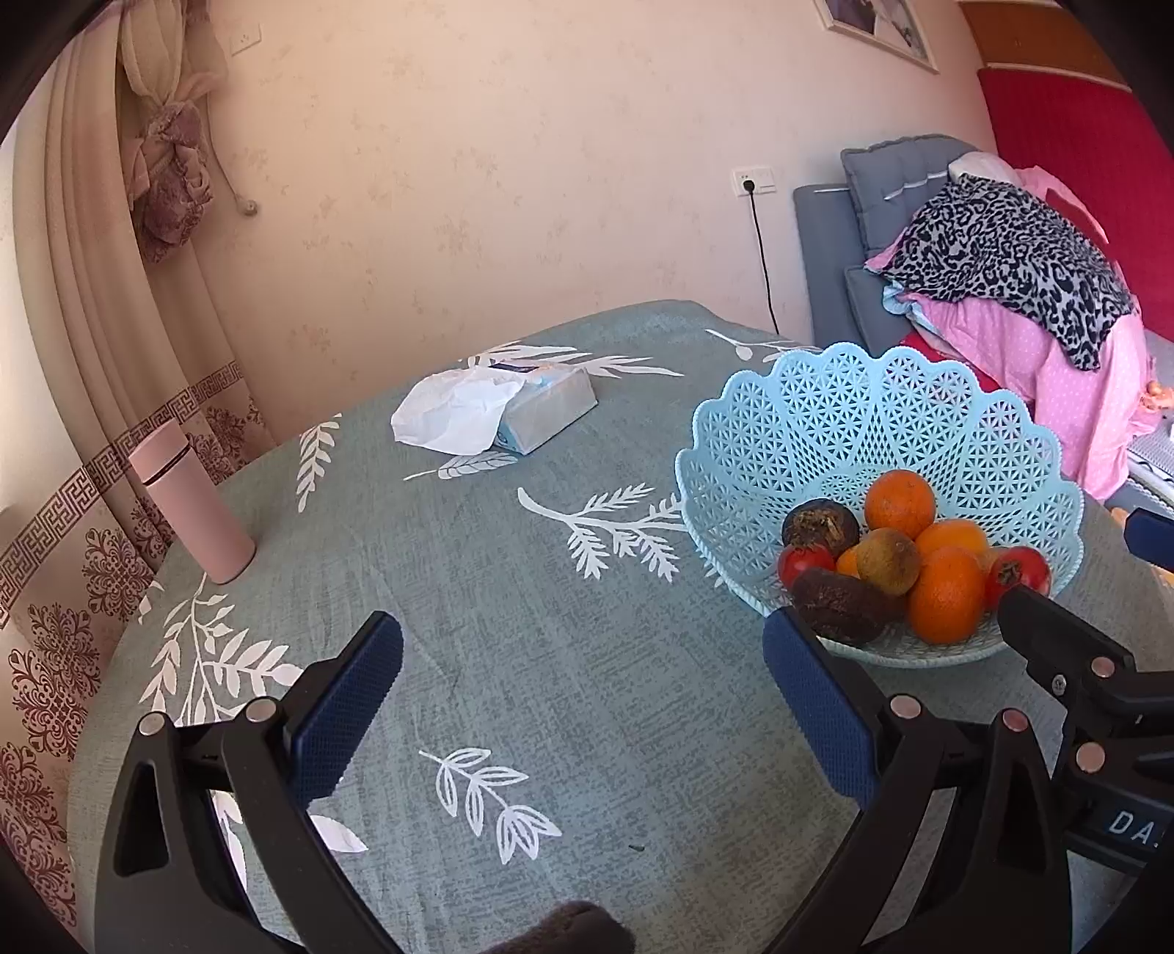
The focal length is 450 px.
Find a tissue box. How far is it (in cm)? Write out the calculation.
Pixel: (552, 398)
Edges: (524, 384), (559, 432)
Size in pixels = sqrt((559 - 524)**2 + (432 - 384)**2) = 59 px
Real size ~ 5.0 cm
Distance from the camera = focal length * real size / size in pixels = 450 * 5.0 / 59 = 38.1 cm
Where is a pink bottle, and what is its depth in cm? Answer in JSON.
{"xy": [197, 501], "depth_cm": 30.4}
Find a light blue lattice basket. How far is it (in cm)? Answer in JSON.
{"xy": [833, 419], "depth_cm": 25.9}
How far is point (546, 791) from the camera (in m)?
0.152
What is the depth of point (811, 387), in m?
0.260
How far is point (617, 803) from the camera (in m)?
0.142
